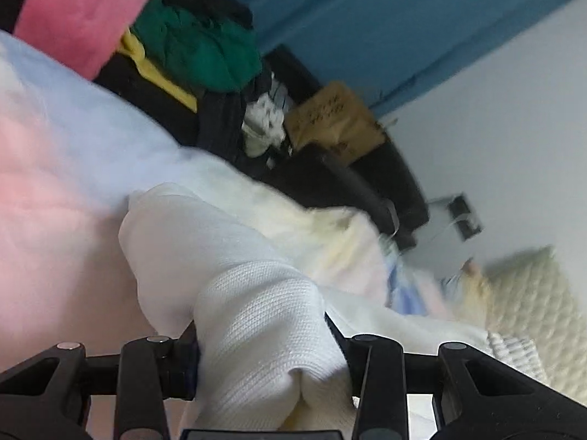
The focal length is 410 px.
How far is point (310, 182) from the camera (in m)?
1.059
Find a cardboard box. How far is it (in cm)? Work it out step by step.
Location: (335, 120)
Edges: (308, 98), (354, 161)
Size in the image = sqrt((354 - 308)^2 + (161 - 98)^2) = 78 px
True size: about 29.7 cm
Depth = focal length * true size / size in the image = 410 * 29.7 / 78 = 156.1 cm
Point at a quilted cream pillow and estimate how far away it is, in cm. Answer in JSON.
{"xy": [548, 323], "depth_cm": 111.4}
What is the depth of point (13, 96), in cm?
28.1
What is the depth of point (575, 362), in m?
1.016
